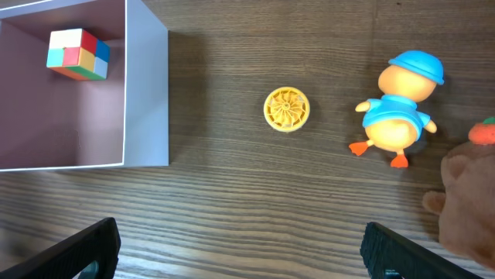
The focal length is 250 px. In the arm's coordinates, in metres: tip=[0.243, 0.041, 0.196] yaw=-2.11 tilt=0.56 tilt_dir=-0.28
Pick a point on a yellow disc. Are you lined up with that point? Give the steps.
Yellow disc: pixel (286, 108)
Going straight down, the gripper lands at: (273, 187)
Gap right in the image ≈ 0.017 m
Gap up in the image ≈ 0.089 m
Image right, in the arm's axes = (cos(yaw), sin(yaw)) = (cos(-2.11), sin(-2.11)) = (-0.513, -0.858)
Image up, in the arm's axes = (-sin(yaw), cos(yaw)) = (0.858, -0.513)
Move = gap right × image right + gap up × image up = 0.017 × (-0.513, -0.858) + 0.089 × (0.858, -0.513) = (0.068, -0.060) m
New position = tip + move = (0.243, 0.041) + (0.068, -0.060) = (0.311, -0.019) m
Distance to move = √(0.068² + (-0.060)²) = 0.091 m
Lined up (within 0.02 m)? 0.091 ≥ 0.02, so no
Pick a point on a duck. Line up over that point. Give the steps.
Duck: pixel (394, 123)
Going straight down, the gripper lands at: (273, 187)
Gap right in the image ≈ 0.119 m
Gap up in the image ≈ 0.066 m
Image right, in the arm's axes = (cos(yaw), sin(yaw)) = (cos(-2.11), sin(-2.11)) = (-0.513, -0.858)
Image up, in the arm's axes = (-sin(yaw), cos(yaw)) = (0.858, -0.513)
Move = gap right × image right + gap up × image up = 0.119 × (-0.513, -0.858) + 0.066 × (0.858, -0.513) = (-0.004, -0.136) m
New position = tip + move = (0.243, 0.041) + (-0.004, -0.136) = (0.239, -0.095) m
Distance to move = √((-0.004)² + (-0.136)²) = 0.136 m
Lined up already (within 0.02 m)? 0.136 ≥ 0.02, so no
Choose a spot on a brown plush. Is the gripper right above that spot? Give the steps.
Brown plush: pixel (462, 205)
Going straight down, the gripper lands at: (273, 187)
Gap right in the image ≈ 0.173 m
Gap up in the image ≈ -0.011 m
Image right, in the arm's axes = (cos(yaw), sin(yaw)) = (cos(-2.11), sin(-2.11)) = (-0.513, -0.858)
Image up, in the arm's axes = (-sin(yaw), cos(yaw)) = (0.858, -0.513)
Move = gap right × image right + gap up × image up = 0.173 × (-0.513, -0.858) + (-0.011) × (0.858, -0.513) = (-0.098, -0.143) m
New position = tip + move = (0.243, 0.041) + (-0.098, -0.143) = (0.145, -0.102) m
Distance to move = √((-0.098)² + (-0.143)²) = 0.173 m
Lined up (within 0.02 m)? 0.173 ≥ 0.02, so no
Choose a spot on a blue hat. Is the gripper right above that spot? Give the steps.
Blue hat: pixel (420, 62)
Going straight down, the gripper lands at: (273, 187)
Gap right in the image ≈ 0.145 m
Gap up in the image ≈ 0.124 m
Image right, in the arm's axes = (cos(yaw), sin(yaw)) = (cos(-2.11), sin(-2.11)) = (-0.513, -0.858)
Image up, in the arm's axes = (-sin(yaw), cos(yaw)) = (0.858, -0.513)
Move = gap right × image right + gap up × image up = 0.145 × (-0.513, -0.858) + 0.124 × (0.858, -0.513) = (0.032, -0.188) m
New position = tip + move = (0.243, 0.041) + (0.032, -0.188) = (0.275, -0.147) m
Distance to move = √(0.032² + (-0.188)²) = 0.191 m
Lined up (within 0.02 m)? 0.191 ≥ 0.02, so no
